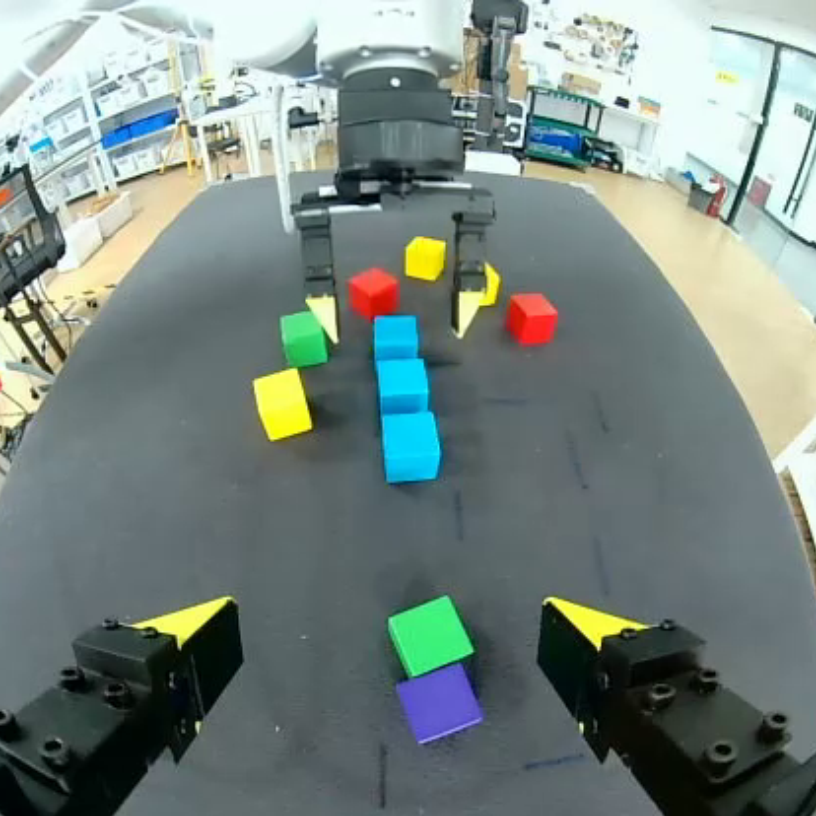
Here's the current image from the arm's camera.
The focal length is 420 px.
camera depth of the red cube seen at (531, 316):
301 mm
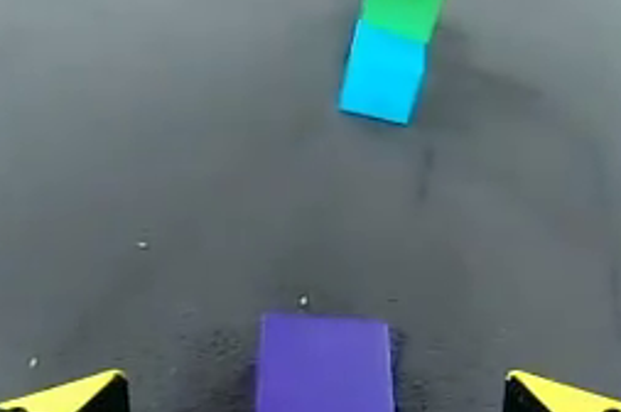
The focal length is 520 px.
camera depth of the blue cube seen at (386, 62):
203 mm
